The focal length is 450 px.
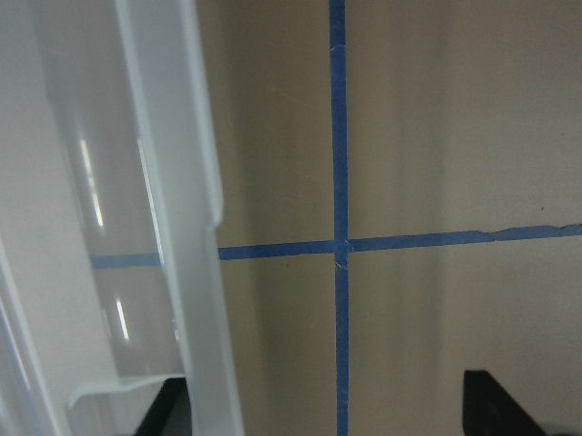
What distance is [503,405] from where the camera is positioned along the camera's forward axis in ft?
0.39

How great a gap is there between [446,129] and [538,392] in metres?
0.25

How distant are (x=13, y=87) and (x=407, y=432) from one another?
398 millimetres

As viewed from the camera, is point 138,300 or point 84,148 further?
point 138,300

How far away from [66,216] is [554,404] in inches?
16.77

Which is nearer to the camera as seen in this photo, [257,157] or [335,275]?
[257,157]

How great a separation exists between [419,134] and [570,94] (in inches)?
4.17

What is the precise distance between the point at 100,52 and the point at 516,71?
265 mm

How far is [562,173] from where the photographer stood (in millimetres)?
318

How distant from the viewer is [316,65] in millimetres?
285

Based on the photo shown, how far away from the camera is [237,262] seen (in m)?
0.32

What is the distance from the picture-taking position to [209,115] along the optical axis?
0.952 ft

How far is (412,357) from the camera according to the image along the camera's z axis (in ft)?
1.18

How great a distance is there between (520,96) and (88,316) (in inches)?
13.44

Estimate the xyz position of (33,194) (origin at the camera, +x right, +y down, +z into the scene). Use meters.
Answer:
(-0.172, -0.016, 0.299)

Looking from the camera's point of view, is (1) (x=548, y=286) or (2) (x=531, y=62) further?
(1) (x=548, y=286)

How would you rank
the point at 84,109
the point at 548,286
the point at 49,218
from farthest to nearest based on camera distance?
the point at 548,286 > the point at 49,218 > the point at 84,109

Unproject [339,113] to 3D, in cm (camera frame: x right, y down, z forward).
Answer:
(3.2, -6.9, 29.5)

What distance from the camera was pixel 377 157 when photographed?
30.6cm

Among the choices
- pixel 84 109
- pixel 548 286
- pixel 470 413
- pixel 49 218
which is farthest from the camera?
pixel 548 286

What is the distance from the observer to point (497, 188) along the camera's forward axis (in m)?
0.32

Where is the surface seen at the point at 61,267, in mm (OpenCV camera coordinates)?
(-162, 35, 317)

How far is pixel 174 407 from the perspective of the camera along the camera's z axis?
12.5cm
